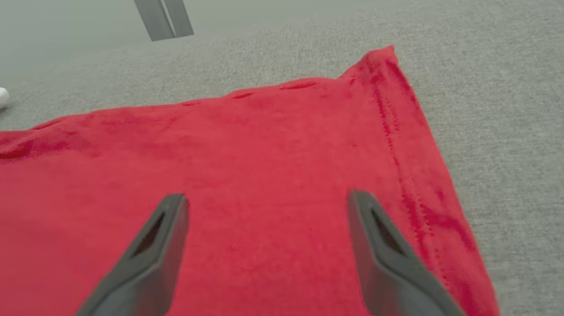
- How far off is the spot at [343, 29] from the spot at [187, 65], in cm?
- ~11 centimetres.
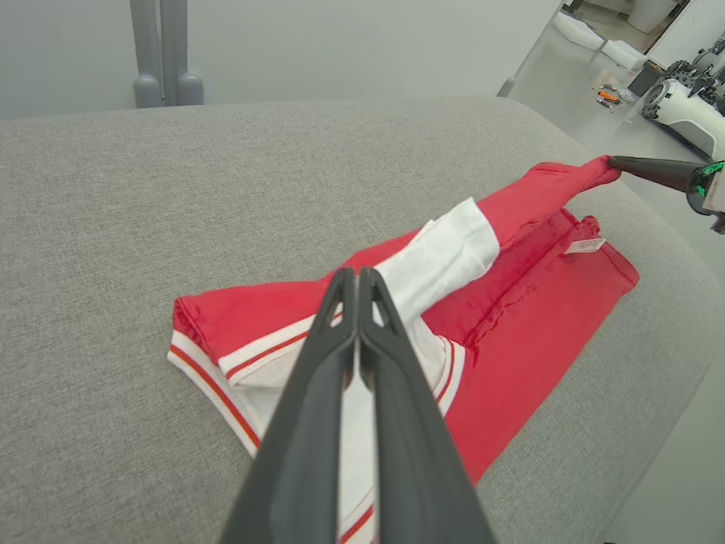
- How far off is the spot at [398, 378] from the spot at [555, 518], in cm?
- ~26 centimetres.
